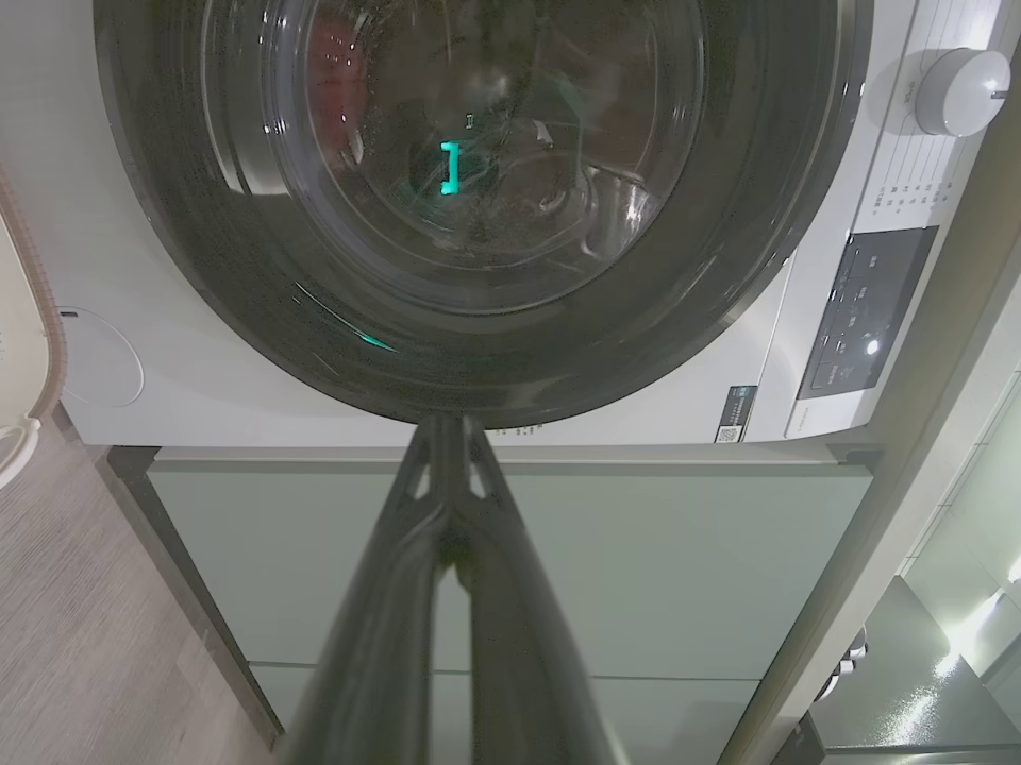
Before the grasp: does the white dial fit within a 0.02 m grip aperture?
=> Nope.
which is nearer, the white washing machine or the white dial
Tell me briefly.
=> Pretty sure it's the white dial.
